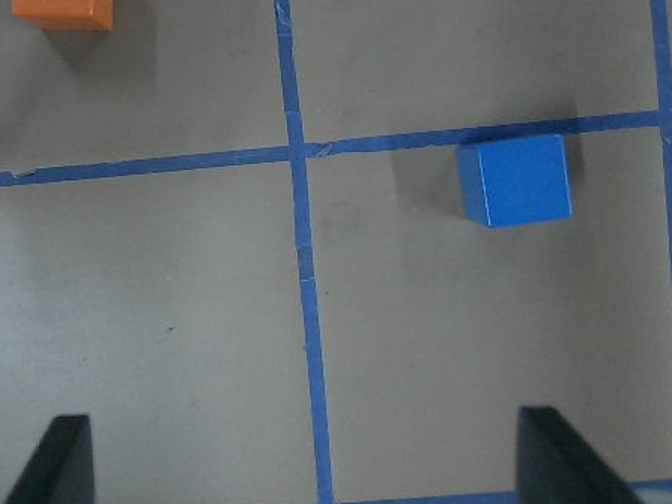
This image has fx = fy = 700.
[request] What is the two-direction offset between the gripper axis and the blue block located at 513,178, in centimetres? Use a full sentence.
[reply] Aiming the tool tip at the blue block located at 513,178 without moving forward requires 14.0 centimetres right and 2.8 centimetres up.
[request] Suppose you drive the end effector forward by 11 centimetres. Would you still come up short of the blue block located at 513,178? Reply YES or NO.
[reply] YES
